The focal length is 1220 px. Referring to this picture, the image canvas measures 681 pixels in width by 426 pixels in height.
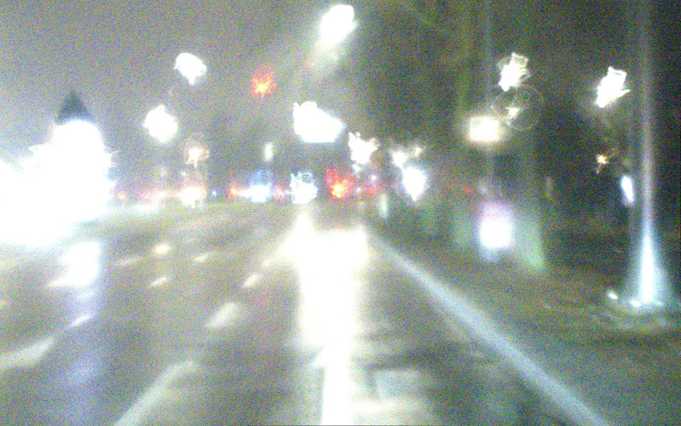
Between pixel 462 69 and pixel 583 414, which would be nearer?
pixel 583 414

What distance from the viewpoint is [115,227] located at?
149ft

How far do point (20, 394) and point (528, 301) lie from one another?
7685mm

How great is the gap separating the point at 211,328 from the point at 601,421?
6.81 m

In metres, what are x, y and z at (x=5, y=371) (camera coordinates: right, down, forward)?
(-2.92, 1.41, 10.65)

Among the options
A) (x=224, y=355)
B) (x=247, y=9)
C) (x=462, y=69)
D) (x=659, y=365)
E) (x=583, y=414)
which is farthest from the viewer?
(x=247, y=9)

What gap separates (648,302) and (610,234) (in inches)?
923

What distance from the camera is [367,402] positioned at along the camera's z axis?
9.14 meters

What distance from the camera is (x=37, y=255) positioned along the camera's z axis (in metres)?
29.7

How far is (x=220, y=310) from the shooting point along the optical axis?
53.3 ft

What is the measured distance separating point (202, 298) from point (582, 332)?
6829 millimetres

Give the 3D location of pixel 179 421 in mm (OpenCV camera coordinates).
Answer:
(-1087, 1448, 8313)

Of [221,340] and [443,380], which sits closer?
[443,380]

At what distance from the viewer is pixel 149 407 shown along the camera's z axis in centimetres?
878

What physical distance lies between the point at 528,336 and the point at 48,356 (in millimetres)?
4599

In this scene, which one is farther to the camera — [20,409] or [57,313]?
[57,313]

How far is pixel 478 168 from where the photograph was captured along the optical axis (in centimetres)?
2834

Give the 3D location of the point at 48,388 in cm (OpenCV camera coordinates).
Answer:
(-228, 141, 958)

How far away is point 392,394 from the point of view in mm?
9463

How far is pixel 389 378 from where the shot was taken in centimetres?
1016

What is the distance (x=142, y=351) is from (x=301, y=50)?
96.5ft

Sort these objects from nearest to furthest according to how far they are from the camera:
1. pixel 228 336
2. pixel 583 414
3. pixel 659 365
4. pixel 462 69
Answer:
pixel 583 414 < pixel 659 365 < pixel 228 336 < pixel 462 69

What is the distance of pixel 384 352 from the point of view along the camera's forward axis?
12.0 metres
